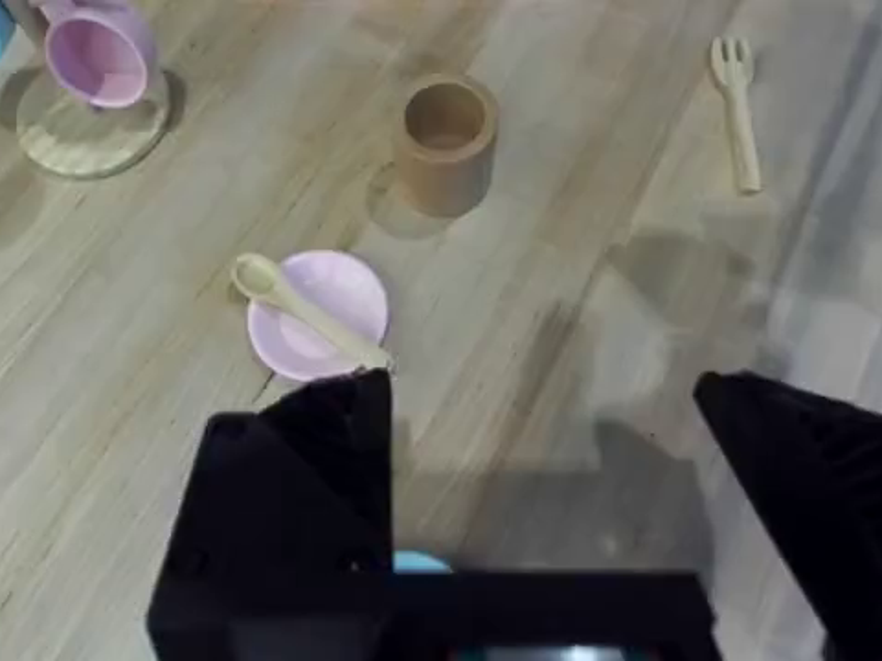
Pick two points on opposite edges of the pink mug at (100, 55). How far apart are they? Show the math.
Real size ≈ 5.9 cm
Opposite edges: (45, 55), (153, 55)
Size in pixels = 153 - 45 = 108 px
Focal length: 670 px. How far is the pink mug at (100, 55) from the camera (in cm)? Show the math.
Distance from the camera = focal length · real size / size in pixels = 670 · 5.9 / 108 = 36.6 cm
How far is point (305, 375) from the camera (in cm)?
36.3
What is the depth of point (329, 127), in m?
0.431
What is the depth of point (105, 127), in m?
0.429
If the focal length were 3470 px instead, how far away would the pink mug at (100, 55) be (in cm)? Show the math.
Distance from the camera = focal length · real size / size in pixels = 3470 · 5.9 / 108 = 189.6 cm
